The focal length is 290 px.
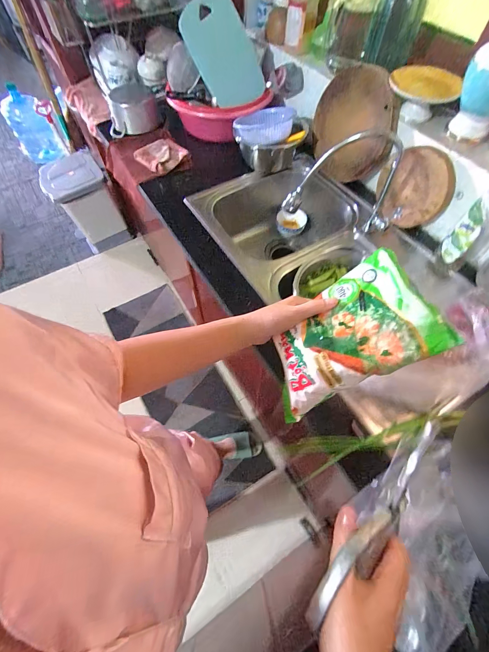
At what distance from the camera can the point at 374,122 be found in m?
0.774

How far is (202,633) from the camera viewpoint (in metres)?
0.920

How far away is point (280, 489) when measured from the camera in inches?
47.15

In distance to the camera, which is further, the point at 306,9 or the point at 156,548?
the point at 306,9

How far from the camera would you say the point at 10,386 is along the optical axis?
17.6 centimetres

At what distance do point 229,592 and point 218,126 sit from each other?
161.4 cm

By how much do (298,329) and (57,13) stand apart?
1.523 meters

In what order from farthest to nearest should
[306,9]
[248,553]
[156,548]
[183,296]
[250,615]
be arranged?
[183,296] > [248,553] > [250,615] > [306,9] > [156,548]

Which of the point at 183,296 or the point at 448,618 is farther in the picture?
the point at 183,296

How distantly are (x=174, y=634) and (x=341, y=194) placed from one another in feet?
3.467

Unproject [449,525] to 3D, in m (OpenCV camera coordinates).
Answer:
(0.319, 0.310, 0.448)

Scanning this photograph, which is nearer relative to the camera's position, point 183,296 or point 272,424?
point 272,424

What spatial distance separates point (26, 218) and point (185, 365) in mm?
2467

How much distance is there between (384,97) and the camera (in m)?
0.709

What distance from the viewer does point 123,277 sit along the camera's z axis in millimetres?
1855

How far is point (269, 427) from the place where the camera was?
1.310 m

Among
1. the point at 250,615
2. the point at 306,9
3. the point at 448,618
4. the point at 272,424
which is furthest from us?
the point at 272,424

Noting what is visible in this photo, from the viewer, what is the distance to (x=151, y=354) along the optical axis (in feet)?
1.351

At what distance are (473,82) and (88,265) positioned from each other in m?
1.968

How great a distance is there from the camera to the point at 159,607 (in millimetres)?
216

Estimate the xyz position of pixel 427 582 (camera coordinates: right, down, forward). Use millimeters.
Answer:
(262, 367, 412)

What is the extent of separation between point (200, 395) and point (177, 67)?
1267 mm

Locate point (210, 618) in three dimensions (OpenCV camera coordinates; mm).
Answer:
(-111, 971, 955)
